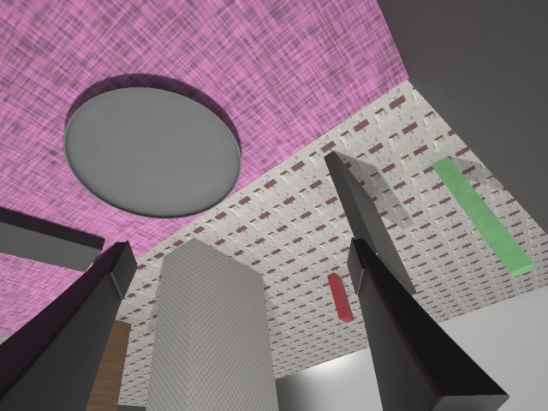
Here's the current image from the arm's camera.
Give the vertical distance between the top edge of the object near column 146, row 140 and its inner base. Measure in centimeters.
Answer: About 1.2 cm.
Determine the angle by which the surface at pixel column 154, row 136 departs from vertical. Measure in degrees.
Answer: About 90°.
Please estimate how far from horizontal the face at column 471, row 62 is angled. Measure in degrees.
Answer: About 90°.
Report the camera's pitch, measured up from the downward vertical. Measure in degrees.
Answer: About 48°.
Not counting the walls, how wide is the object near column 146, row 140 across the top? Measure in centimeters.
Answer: About 19.7 cm.
